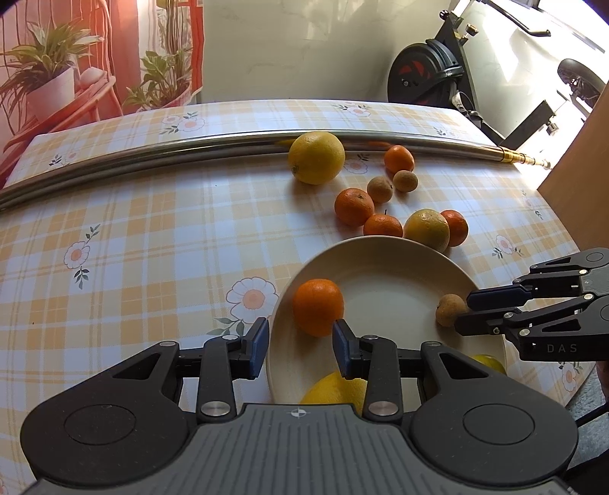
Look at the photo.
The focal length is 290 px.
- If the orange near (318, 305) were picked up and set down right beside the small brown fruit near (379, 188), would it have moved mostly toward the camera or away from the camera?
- Away from the camera
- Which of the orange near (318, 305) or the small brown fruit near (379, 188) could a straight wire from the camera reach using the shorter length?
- The orange
